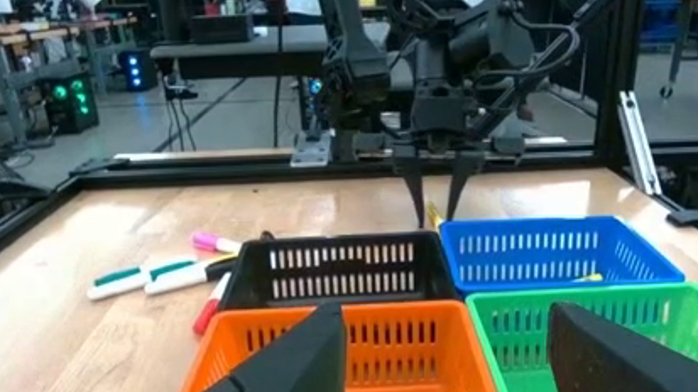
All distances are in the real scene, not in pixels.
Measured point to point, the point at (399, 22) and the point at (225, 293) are 0.362 m apart.
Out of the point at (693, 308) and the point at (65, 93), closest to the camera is the point at (693, 308).
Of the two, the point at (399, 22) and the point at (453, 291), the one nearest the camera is the point at (453, 291).
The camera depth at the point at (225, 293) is 0.367 m.
